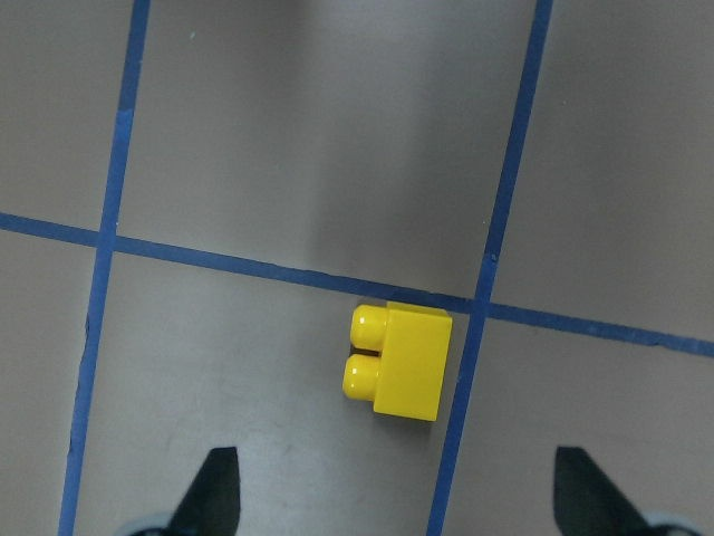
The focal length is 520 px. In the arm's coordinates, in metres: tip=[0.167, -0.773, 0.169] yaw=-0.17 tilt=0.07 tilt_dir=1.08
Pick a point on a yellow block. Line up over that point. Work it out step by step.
Yellow block: at (404, 363)
Going straight down, the gripper lands at: (378, 356)
Error right in the picture ≈ 0.015 m
Error up in the picture ≈ -0.005 m
Picture right, in the arm's axes = (cos(yaw), sin(yaw)) = (cos(-0.17), sin(-0.17)) = (0.986, -0.169)
Picture up, in the arm's axes = (-sin(yaw), cos(yaw)) = (0.169, 0.986)
Move = error right × picture right + error up × picture up = 0.015 × (0.986, -0.169) + (-0.005) × (0.169, 0.986) = (0.014, -0.007) m
New position = tip + move = (0.167, -0.773) + (0.014, -0.007) = (0.181, -0.780) m
Distance to move = √(0.014² + (-0.007)²) = 0.016 m
Already lined up (within 0.02 m)? 0.016 < 0.02, so yes
